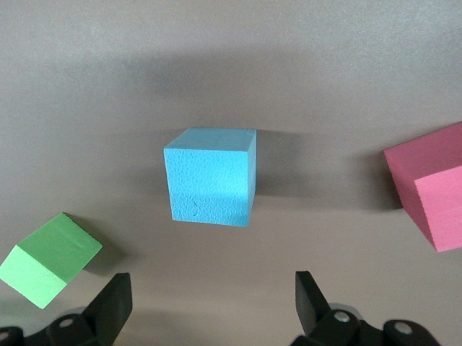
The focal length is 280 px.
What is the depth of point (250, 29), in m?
0.20
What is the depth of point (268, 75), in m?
0.21
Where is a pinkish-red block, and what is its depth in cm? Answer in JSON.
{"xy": [433, 195], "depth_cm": 17.3}
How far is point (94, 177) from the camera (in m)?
0.28
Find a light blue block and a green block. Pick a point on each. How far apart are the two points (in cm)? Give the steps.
Light blue block: at (212, 176), depth: about 18.9 cm
Green block: at (50, 260), depth: about 27.2 cm
Difference across the image: about 18.6 cm
Depth difference = 27.2 - 18.9 = 8.3 cm
Straight-line distance = sqrt(difference across the image^2 + depth difference^2) = sqrt(18.6^2 + 8.3^2) = 20.4 cm
